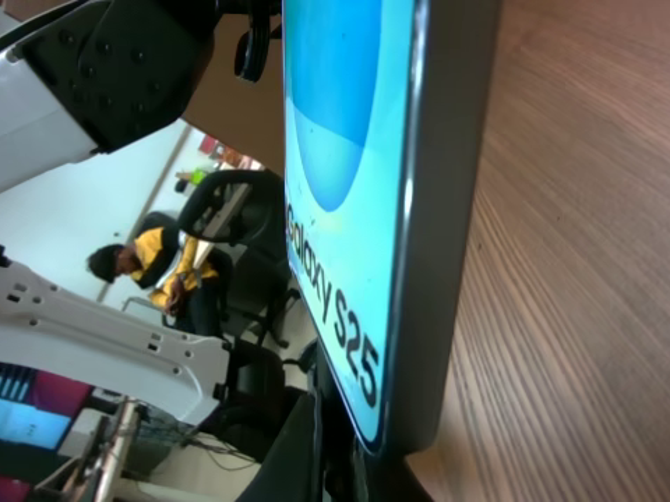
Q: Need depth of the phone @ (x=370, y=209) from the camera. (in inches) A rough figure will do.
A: 2in
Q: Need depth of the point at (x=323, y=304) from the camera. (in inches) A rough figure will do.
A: 3in
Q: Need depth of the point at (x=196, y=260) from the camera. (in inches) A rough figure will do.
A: 95in
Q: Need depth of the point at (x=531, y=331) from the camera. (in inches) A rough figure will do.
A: 14in
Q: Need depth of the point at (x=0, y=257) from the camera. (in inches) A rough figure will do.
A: 14in
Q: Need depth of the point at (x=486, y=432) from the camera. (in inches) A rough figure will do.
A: 13in
